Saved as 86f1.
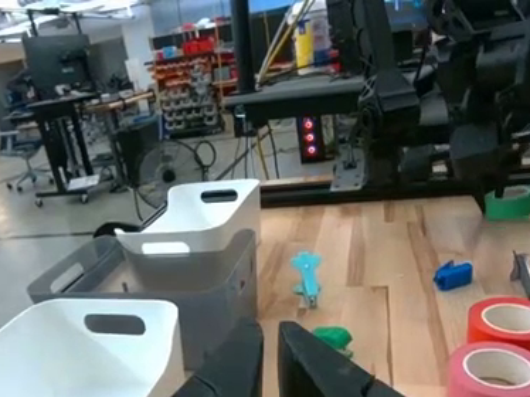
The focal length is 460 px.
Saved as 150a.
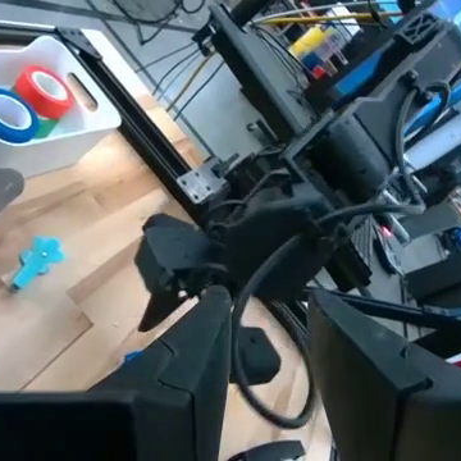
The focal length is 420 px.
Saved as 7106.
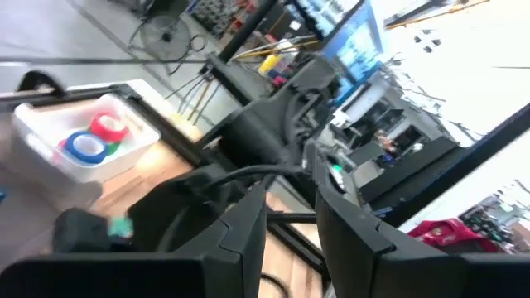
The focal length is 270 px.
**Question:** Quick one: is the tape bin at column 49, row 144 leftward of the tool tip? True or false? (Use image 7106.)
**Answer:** True.

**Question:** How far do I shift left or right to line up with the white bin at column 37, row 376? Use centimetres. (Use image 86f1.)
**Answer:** 17.8 cm to the left.

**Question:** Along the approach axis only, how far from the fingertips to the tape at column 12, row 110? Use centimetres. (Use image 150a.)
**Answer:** 35.2 cm.

